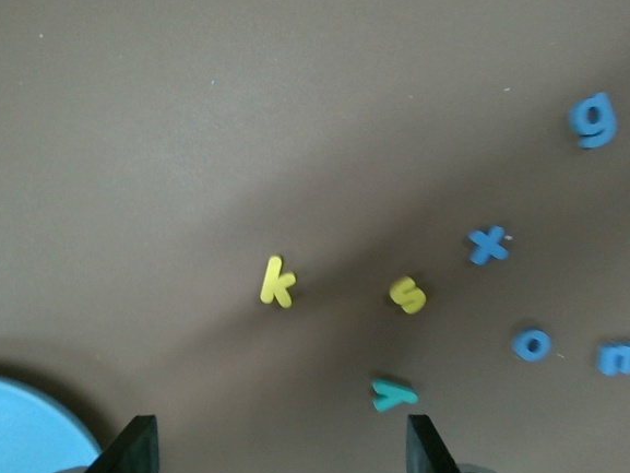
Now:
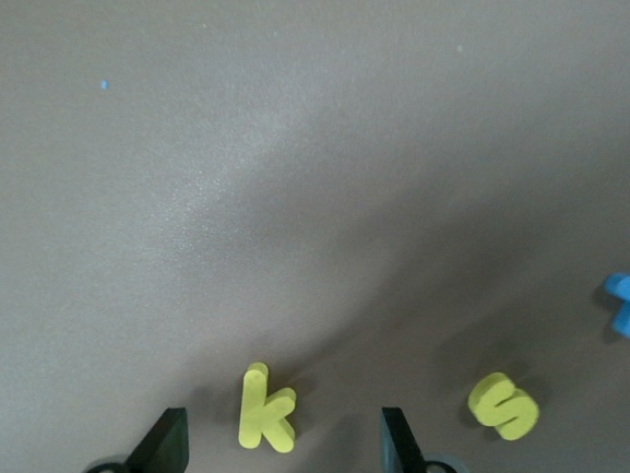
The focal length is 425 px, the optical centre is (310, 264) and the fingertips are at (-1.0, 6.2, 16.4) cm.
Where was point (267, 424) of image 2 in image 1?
[278, 289]
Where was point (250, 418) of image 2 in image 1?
[269, 285]
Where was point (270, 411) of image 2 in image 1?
[281, 281]
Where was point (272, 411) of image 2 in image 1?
[282, 282]
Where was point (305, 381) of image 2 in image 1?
[302, 270]
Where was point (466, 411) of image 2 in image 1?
[388, 296]
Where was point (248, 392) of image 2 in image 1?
[270, 269]
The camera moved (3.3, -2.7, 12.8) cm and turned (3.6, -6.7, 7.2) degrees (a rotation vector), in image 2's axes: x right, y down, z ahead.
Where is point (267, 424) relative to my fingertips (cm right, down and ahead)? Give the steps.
Match in image 1: (278, 289)
Lens distortion: small
With the camera's turn undone = (278, 289) rotated by (-3.6, 6.7, -7.2) degrees = (333, 317)
Parallax in y = 317 - 424 = -107 px
Pixels from centre = 317 - 264 = 53 px
Depth = (focal length * move down - pixels from centre * move ahead) / parallax = (425 * (-2.7) - 53 * 12.8) / (-107) = (-1147.5 - 678.4) / (-107) = -1825.9 / (-107) = 17.1 cm
Right of the camera = (x - centre x) * depth / focal length = (267 - 310) * 17.1 / 425 = -1.7 cm
Down from the camera = (y - centre y) * depth / focal length = (424 - 264) * 17.1 / 425 = 6.4 cm
From the fingertips = (right, down, depth) - fingertips = (-1.7, 6.4, 17.1) - (-1.0, 6.2, 16.4) = (-0.7, 0.2, 0.7) cm
Is that point where the fingertips would close? maybe
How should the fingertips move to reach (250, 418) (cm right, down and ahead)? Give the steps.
Match in image 1: (269, 285)
Lens distortion: small
With the camera's turn undone = (269, 285) rotated by (-3.6, 6.7, -7.2) degrees = (323, 314)
Parallax in y = 314 - 418 = -104 px
Pixels from centre = 314 - 264 = 50 px
Depth = (focal length * move down - pixels from centre * move ahead) / parallax = (425 * (-2.7) - 50 * 12.8) / (-104) = (-1147.5 - 640) / (-104) = -1787.5 / (-104) = 17.2 cm
Right of the camera = (x - centre x) * depth / focal length = (250 - 310) * 17.2 / 425 = -2.4 cm
Down from the camera = (y - centre y) * depth / focal length = (418 - 264) * 17.2 / 425 = 6.2 cm
From the fingertips = (right, down, depth) - fingertips = (-2.4, 6.2, 17.2) - (-1.0, 6.2, 16.4) = (-1.4, 0.0, 0.8) cm
Is that point where the fingertips would close? maybe
